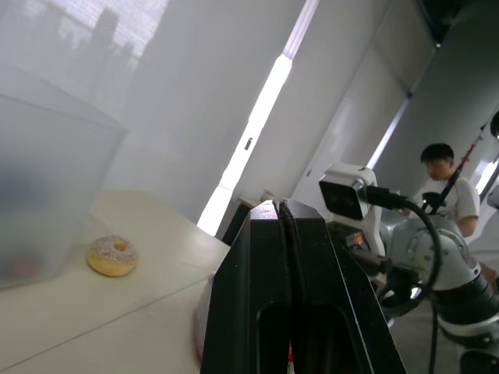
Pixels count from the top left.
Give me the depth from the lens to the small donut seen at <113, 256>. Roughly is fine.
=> It's roughly 462 mm from the lens.
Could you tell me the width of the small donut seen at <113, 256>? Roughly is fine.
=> Just about 73 mm.
